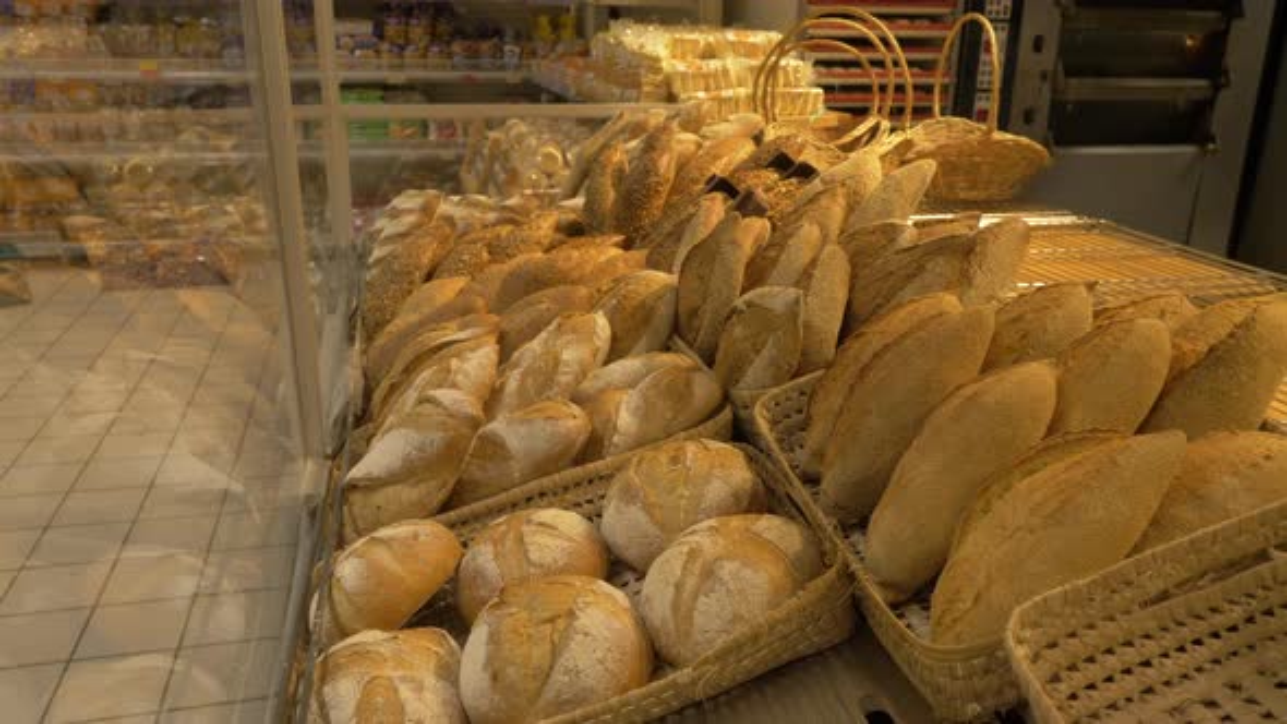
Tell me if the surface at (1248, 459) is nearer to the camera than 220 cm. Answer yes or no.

Yes.

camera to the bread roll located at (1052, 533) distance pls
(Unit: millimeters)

1117 mm.

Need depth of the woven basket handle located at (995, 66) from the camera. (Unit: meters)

2.362 m.

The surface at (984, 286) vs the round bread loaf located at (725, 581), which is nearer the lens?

The round bread loaf located at (725, 581).

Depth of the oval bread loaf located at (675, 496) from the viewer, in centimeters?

136.3 cm.

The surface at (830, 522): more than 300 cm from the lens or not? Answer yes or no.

No.

